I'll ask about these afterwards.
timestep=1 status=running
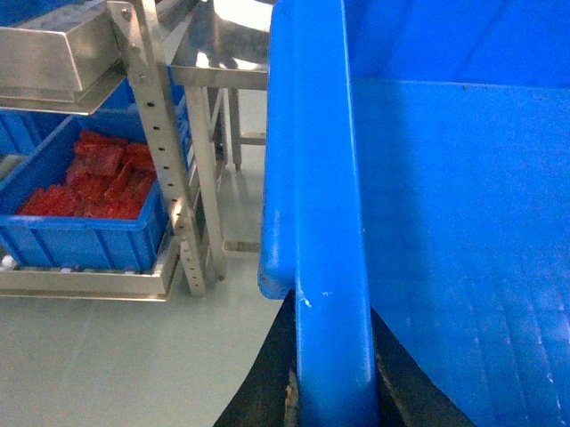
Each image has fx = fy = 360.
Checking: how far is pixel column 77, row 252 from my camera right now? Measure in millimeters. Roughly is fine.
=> 839 mm
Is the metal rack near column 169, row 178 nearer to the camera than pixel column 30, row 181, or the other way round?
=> the metal rack near column 169, row 178
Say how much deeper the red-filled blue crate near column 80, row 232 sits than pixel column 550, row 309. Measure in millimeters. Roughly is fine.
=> 542 mm
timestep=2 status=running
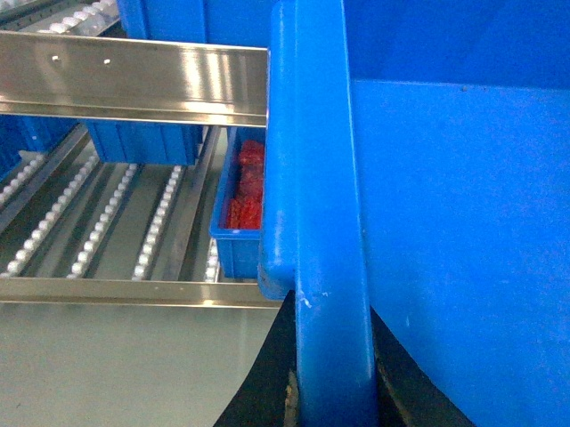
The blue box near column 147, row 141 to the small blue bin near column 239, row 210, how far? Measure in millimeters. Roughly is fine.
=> 395 mm
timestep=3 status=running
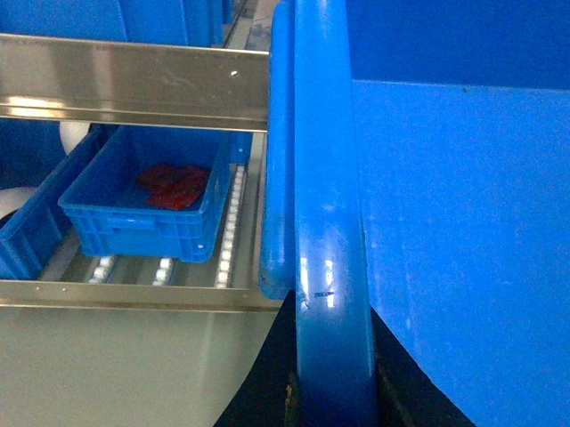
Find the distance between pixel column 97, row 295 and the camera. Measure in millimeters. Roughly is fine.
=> 873 mm
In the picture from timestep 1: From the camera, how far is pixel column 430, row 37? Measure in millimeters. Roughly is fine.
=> 266 mm
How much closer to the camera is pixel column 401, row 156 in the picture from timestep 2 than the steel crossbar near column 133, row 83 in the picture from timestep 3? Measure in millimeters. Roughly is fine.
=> 161 mm
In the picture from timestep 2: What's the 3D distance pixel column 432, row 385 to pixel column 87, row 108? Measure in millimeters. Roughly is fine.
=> 563 mm
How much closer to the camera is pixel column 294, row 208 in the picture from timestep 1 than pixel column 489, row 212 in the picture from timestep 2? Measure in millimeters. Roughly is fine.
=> 186 mm
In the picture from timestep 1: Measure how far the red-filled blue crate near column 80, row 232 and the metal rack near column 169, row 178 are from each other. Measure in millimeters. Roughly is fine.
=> 231 mm
